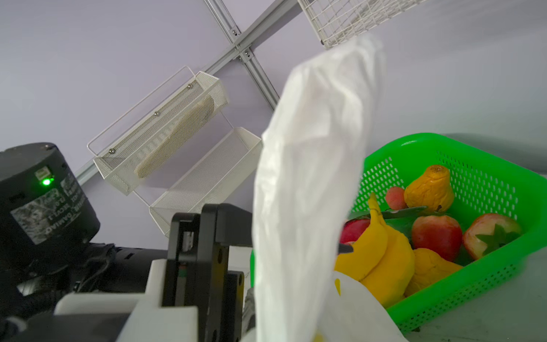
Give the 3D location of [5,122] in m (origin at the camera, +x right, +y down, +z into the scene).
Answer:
(-0.578, -0.097, 0.519)

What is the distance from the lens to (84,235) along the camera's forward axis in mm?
142

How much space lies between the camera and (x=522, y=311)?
0.272 meters

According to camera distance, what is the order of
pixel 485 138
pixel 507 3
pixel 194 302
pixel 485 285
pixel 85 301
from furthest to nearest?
pixel 485 138 > pixel 507 3 > pixel 485 285 > pixel 194 302 > pixel 85 301

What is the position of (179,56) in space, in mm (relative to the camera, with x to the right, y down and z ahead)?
(-256, -288, 678)

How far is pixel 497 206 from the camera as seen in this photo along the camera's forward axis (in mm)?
323

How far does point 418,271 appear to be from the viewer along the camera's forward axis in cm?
29.3

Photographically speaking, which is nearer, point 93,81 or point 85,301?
point 85,301

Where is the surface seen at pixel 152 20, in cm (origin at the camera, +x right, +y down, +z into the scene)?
(-30.9, -35.9, 64.1)

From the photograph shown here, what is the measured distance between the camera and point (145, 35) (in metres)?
0.636

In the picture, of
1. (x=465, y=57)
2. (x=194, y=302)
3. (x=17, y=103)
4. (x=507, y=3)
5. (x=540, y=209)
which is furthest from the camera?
(x=17, y=103)

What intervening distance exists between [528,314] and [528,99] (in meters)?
0.253

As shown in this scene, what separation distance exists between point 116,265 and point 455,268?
357mm

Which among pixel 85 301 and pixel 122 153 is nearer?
pixel 85 301

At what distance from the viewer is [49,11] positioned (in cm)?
54.2

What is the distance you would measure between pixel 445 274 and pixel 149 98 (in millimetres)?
698

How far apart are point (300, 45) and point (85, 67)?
506mm

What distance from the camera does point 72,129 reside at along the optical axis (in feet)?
1.891

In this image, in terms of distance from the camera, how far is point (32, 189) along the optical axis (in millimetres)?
117

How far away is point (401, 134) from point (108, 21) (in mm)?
717

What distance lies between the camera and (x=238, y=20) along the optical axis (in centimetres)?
69.3

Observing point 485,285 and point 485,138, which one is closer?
point 485,285

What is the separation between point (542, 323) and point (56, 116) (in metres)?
0.874
